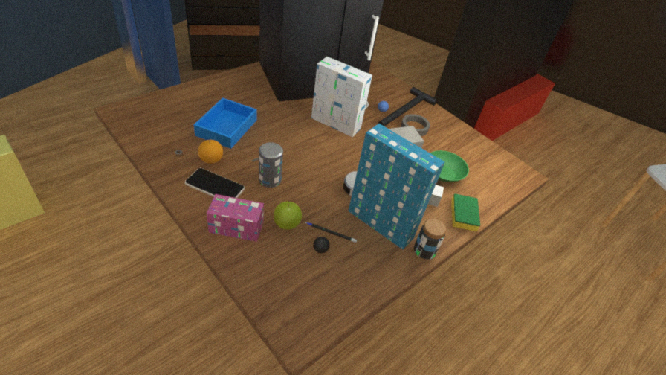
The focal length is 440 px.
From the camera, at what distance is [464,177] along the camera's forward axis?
1.36m

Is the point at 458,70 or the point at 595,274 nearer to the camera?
the point at 595,274

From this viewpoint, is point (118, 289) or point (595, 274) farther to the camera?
point (595, 274)

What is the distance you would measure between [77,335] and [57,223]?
0.64 metres

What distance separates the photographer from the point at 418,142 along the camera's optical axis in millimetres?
1455

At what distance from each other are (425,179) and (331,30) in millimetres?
710

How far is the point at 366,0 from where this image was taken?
1418 millimetres

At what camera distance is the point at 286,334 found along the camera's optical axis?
97.3cm

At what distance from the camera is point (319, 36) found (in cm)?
145.7

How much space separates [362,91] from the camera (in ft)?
4.49

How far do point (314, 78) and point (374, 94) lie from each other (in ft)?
0.86

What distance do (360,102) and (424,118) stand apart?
30.4 cm

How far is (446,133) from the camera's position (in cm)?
157.6

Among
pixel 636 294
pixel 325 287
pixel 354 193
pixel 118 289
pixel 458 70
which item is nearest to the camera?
pixel 325 287

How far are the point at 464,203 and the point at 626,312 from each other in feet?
5.01

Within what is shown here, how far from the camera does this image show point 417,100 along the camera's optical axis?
65.46 inches

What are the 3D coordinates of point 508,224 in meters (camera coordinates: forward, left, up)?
(2.532, -1.005, -0.211)

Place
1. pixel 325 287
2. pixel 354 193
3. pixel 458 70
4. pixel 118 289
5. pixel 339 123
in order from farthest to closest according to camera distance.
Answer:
pixel 458 70, pixel 118 289, pixel 339 123, pixel 354 193, pixel 325 287

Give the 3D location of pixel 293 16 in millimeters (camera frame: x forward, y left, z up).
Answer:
(1376, 124, 532)

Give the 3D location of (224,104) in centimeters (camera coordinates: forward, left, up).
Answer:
(149.4, 36.9, 28.1)

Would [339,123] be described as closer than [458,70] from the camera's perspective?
Yes

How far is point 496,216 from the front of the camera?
1312mm

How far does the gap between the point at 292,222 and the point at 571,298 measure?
1.76 metres
